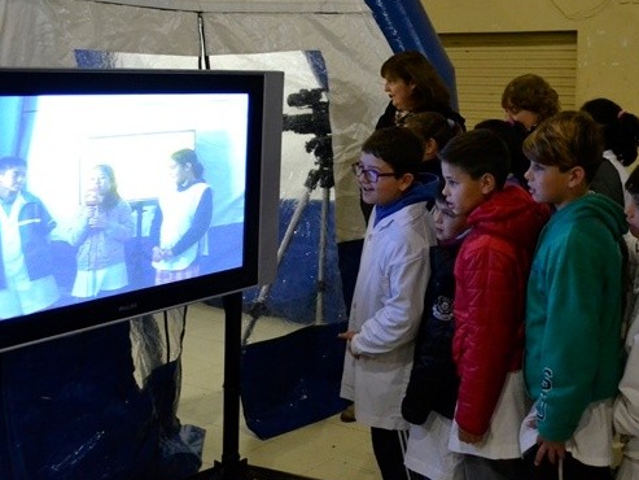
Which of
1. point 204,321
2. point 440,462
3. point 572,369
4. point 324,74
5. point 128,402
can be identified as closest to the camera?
point 572,369

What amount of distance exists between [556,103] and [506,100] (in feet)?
0.70

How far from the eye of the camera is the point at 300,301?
164 inches

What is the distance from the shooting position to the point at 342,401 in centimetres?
426

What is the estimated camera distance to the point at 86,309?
2.69 m

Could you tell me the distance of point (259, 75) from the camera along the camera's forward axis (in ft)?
9.96

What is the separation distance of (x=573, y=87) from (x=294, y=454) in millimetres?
4366

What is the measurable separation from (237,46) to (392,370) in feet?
5.36

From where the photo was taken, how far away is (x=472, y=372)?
2.42m

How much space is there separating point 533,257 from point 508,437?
19.2 inches

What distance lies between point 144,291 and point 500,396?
1113mm

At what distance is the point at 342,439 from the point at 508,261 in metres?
1.82

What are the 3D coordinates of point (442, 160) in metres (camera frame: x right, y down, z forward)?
(0.34, -0.22, 2.57)

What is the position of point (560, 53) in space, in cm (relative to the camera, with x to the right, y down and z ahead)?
(187, -145, 714)

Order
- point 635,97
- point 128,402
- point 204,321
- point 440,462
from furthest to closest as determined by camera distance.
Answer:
point 635,97
point 204,321
point 128,402
point 440,462

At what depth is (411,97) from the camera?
3.75 metres

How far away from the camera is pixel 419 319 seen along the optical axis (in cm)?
276

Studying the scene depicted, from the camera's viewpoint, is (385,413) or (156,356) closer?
(385,413)

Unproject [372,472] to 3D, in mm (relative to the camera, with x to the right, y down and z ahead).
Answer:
(206, 901, 3615)

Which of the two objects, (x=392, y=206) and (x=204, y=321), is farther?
(x=204, y=321)

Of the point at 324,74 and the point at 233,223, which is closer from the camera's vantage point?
the point at 233,223

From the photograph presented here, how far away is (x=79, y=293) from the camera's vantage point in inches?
105

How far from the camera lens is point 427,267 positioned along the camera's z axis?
109 inches
